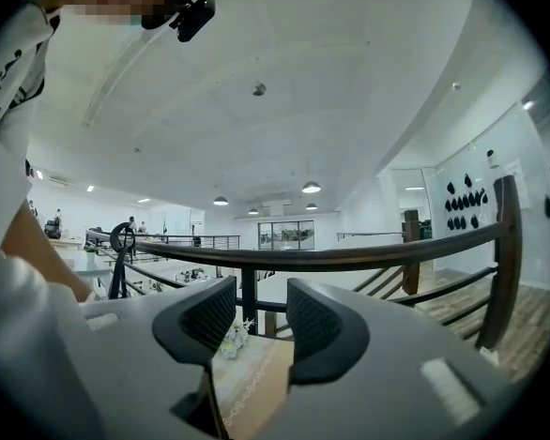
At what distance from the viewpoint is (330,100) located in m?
2.137

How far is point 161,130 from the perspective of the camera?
2284 millimetres

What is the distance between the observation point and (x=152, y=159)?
2.912m

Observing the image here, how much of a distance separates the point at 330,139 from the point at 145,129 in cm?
447.1

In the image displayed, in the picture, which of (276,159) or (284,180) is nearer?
(276,159)

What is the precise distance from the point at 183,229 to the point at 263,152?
13.901ft

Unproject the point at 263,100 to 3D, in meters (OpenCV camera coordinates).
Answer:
(-0.187, -2.238, 2.143)

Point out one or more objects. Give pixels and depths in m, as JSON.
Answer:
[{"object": "dark railing", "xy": [342, 256], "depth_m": 0.470}]

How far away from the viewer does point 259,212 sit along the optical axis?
20.978ft

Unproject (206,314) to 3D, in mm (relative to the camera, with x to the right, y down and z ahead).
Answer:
(-41, 60, 74)

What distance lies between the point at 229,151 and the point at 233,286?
3.981 meters

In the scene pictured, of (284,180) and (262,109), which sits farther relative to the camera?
(284,180)

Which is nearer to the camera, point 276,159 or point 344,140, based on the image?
point 344,140

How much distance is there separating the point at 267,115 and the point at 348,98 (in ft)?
5.484

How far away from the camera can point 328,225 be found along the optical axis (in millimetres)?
6005

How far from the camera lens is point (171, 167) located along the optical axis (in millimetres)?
3443

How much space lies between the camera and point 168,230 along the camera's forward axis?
460.3 cm

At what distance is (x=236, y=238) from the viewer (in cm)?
642.2
